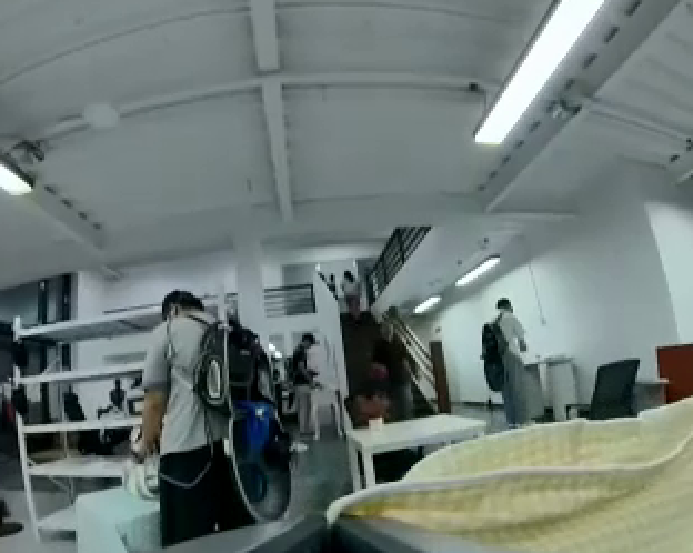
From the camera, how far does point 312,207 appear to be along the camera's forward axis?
329.9cm

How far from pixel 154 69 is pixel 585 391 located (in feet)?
16.279

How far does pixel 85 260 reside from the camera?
2.954 meters

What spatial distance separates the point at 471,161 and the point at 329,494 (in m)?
3.320

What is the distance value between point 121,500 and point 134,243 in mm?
2562

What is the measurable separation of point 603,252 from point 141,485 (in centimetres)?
450.1

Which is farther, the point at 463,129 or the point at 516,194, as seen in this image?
the point at 516,194

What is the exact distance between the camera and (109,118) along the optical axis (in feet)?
5.020

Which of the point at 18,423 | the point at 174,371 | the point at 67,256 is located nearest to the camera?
the point at 174,371

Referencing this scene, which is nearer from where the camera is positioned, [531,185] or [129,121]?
[129,121]

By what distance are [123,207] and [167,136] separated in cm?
104.8

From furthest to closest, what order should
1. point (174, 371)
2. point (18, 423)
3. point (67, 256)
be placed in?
point (67, 256)
point (18, 423)
point (174, 371)

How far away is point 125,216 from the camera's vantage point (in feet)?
9.512

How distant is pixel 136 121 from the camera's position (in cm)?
192.6

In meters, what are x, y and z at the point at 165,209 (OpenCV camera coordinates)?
(-1.685, -0.682, 2.975)

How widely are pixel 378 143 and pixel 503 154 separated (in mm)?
1163

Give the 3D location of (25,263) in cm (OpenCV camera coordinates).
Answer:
(-346.9, -33.2, 283.3)

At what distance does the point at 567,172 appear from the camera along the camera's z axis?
317.0 cm

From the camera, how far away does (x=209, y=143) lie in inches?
91.15

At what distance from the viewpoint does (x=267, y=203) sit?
324.5 centimetres

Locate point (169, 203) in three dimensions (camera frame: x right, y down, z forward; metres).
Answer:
(-1.586, -0.718, 2.884)

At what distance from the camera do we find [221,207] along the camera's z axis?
124.53 inches

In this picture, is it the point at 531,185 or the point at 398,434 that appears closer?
the point at 398,434
